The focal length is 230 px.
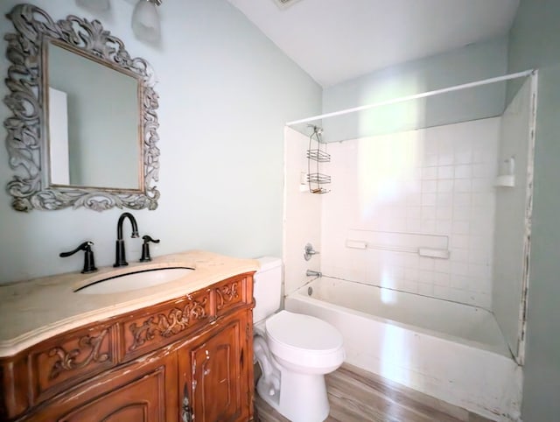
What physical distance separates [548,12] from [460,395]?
217 cm

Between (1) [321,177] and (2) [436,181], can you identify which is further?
(1) [321,177]

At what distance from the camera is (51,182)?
0.88 m

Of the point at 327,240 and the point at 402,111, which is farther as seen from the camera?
the point at 327,240

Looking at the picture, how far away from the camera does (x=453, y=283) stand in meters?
2.05

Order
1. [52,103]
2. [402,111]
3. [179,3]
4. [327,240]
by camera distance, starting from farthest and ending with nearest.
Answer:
[327,240], [402,111], [179,3], [52,103]

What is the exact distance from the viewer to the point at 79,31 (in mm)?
930

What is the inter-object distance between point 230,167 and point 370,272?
1.83 meters

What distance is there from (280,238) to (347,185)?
1.07 m

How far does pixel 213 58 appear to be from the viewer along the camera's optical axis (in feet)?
4.82

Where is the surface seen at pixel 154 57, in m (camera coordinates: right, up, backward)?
(-0.65, 0.79, -1.18)

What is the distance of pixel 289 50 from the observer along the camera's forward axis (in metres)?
2.05

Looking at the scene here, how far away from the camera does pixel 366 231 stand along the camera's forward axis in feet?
8.16

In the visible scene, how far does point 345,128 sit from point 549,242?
1974mm

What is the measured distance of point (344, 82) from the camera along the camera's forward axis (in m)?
2.59

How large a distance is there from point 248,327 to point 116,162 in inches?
39.0

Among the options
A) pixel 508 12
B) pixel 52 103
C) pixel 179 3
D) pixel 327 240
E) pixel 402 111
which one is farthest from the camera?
pixel 327 240

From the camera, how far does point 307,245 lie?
2475 millimetres

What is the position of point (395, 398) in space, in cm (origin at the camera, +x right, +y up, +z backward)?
(76, -123, -150)

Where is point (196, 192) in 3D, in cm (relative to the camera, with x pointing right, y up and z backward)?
(-51, 11, -138)

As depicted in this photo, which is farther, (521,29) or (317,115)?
(317,115)

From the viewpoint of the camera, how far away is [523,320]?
130 centimetres

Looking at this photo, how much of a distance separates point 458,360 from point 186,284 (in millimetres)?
1741
